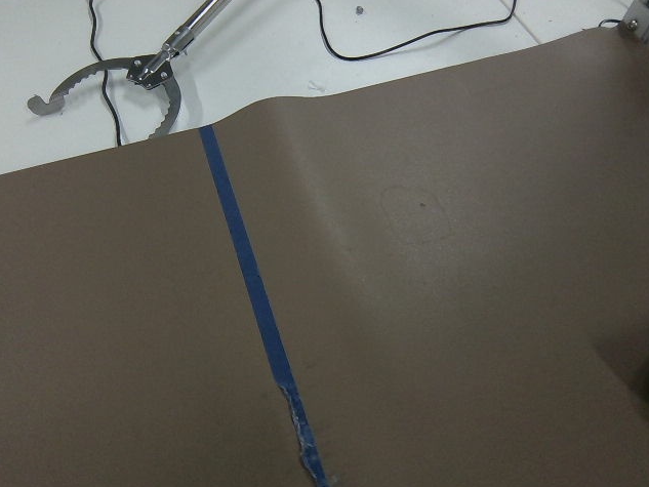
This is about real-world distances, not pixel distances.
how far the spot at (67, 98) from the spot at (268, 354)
roughly 40.6 centimetres
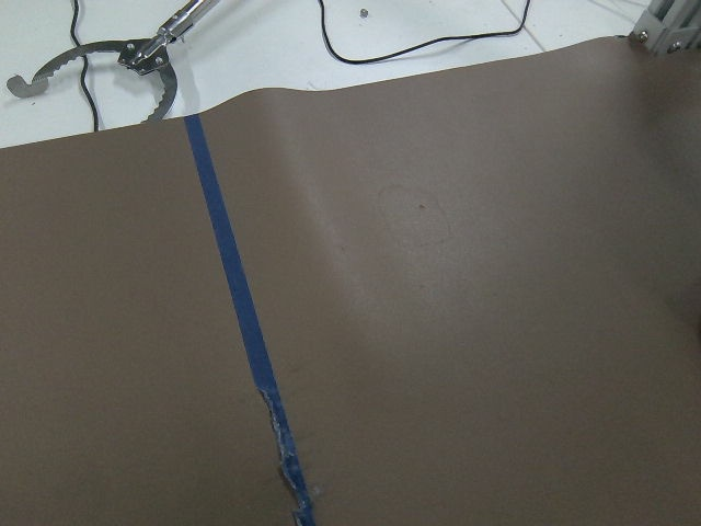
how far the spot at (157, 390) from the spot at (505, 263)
roughly 20.4 centimetres
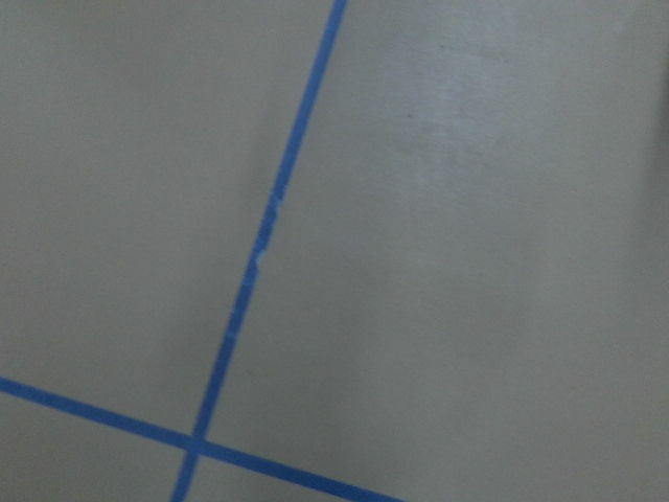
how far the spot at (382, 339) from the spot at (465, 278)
roughly 7.2 centimetres
